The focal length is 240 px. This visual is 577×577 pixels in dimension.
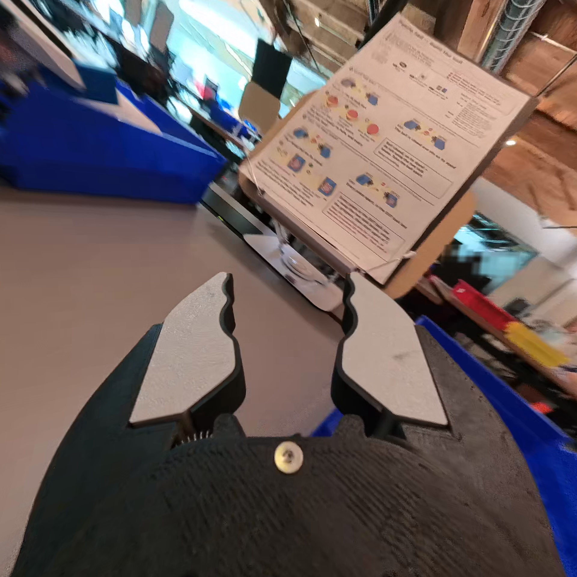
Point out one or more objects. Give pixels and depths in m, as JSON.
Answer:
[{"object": "cardboard-backed instruction sheet", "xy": [374, 150], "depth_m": 0.391}, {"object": "grey table", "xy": [93, 265], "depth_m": 0.225}]

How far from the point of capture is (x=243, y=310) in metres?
0.30

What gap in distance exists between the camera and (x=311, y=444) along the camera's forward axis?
5.2cm

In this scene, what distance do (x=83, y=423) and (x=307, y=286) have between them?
42.3 cm

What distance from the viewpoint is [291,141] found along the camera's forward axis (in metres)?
0.40

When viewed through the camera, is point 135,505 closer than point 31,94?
Yes

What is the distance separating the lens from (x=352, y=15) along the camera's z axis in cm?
445.3

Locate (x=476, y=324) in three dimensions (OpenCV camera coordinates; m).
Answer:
(1.145, 0.219, 1.474)

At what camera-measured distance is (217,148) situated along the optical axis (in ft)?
6.55

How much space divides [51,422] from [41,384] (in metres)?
0.02

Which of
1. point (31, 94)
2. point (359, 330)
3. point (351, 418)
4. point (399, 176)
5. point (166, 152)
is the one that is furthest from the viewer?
point (399, 176)

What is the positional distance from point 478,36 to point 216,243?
13.386ft

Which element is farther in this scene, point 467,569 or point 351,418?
point 351,418

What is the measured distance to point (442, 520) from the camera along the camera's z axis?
0.138ft

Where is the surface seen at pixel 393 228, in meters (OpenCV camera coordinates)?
(0.161, -0.092, 0.370)

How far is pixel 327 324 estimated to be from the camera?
40.2 cm

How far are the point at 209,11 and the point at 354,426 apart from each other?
7.39m

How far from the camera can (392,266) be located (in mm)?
357
